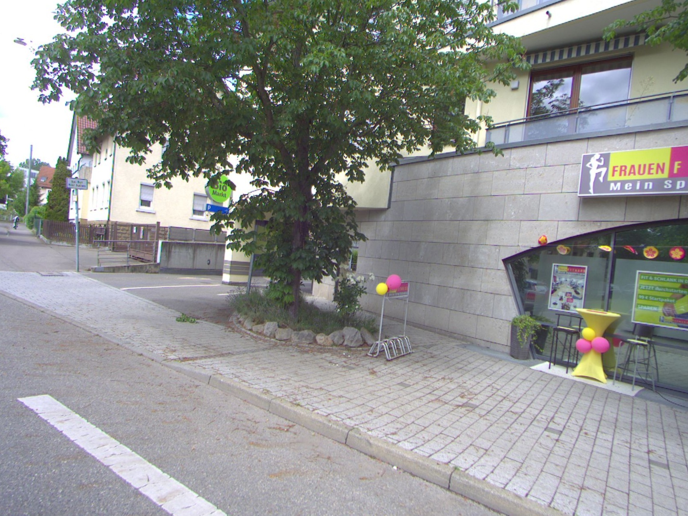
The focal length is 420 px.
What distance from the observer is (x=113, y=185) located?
2526cm

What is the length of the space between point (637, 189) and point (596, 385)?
3.23 meters

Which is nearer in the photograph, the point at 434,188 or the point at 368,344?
the point at 368,344

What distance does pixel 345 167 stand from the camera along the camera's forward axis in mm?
6839

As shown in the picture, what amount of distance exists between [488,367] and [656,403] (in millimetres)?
2409

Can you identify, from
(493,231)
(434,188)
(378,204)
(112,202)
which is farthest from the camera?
(112,202)

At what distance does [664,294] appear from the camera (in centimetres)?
715

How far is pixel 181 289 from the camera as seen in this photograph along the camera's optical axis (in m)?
13.0

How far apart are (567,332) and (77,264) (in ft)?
53.8

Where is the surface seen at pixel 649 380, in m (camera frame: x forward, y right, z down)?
(7.17, 5.19, 2.00)

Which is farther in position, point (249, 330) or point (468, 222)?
point (468, 222)

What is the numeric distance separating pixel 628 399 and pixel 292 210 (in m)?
6.11

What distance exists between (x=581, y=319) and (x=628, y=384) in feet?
4.17

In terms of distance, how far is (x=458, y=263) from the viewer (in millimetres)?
9884

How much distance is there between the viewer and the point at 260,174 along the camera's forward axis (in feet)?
27.8

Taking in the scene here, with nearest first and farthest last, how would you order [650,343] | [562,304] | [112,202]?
[650,343] → [562,304] → [112,202]

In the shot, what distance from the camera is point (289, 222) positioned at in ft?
27.0

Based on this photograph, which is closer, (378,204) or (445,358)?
(445,358)

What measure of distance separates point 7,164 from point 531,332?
90.5 m

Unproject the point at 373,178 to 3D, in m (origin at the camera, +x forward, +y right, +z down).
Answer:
(12.33, 0.85, -2.20)

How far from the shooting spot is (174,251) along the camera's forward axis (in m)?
17.6

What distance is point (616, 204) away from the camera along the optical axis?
7560mm

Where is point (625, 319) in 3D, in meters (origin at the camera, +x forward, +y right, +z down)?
(7.49, 4.98, 1.05)
